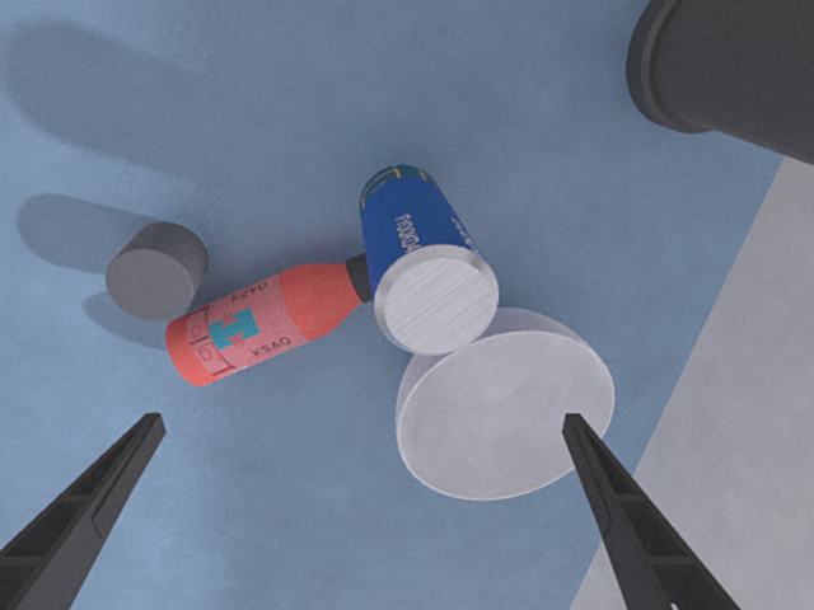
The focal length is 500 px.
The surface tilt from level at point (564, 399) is 65 deg.
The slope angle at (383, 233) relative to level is 90 deg.
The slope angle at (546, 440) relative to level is 73 deg.
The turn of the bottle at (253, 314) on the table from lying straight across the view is 22 deg.
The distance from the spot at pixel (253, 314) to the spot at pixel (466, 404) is 0.193 m.
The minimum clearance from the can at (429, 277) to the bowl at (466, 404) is 0.043 m.
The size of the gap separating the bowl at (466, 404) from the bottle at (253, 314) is 0.043 m.
